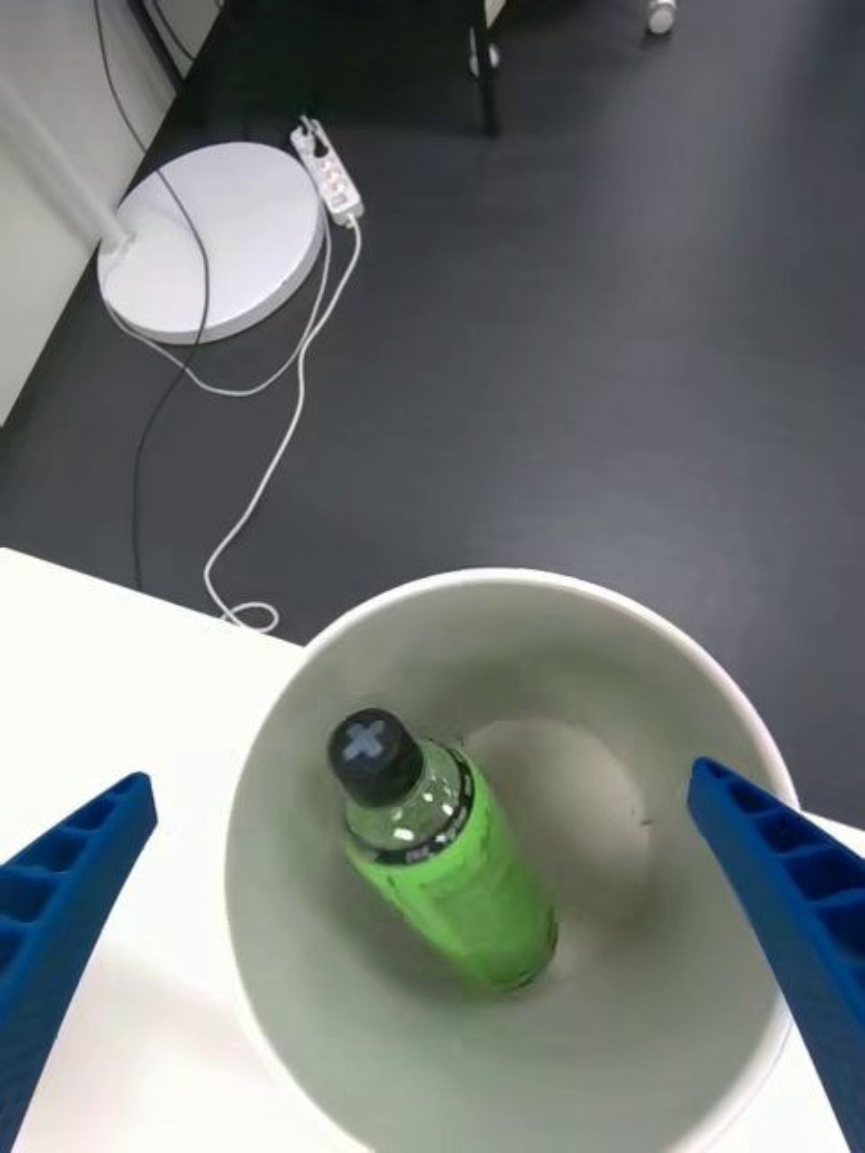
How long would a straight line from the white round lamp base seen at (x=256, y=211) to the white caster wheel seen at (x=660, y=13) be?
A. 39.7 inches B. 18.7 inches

A. 39.7 inches

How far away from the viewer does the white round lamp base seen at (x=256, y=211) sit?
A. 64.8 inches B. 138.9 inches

A. 64.8 inches

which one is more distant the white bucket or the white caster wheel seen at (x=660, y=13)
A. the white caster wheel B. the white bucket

A. the white caster wheel

